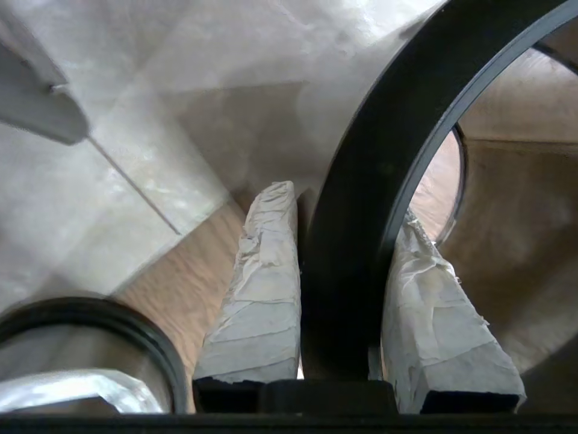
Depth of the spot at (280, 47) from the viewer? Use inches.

It's about 17.7 inches away.

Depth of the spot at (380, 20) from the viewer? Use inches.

It's about 19.0 inches away.

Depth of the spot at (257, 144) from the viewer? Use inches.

It's about 17.7 inches away.

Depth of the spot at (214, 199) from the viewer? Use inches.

It's about 17.3 inches away.

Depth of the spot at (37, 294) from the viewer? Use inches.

It's about 15.6 inches away.

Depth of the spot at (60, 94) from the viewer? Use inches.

It's about 15.4 inches away.

